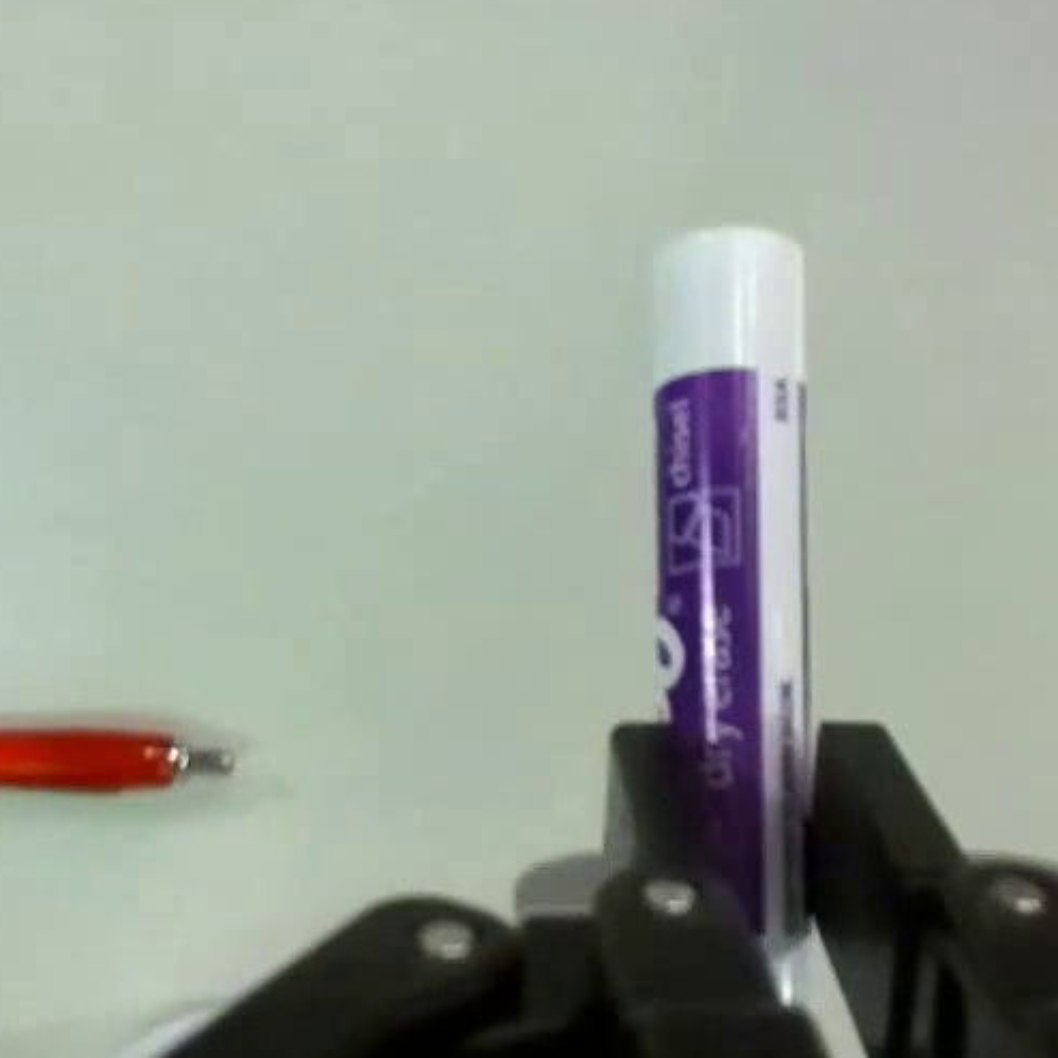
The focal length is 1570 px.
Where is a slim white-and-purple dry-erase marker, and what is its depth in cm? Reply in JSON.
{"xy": [729, 337], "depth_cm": 16.5}
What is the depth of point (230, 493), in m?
0.338
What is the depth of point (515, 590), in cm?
34.8
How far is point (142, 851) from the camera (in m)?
0.361
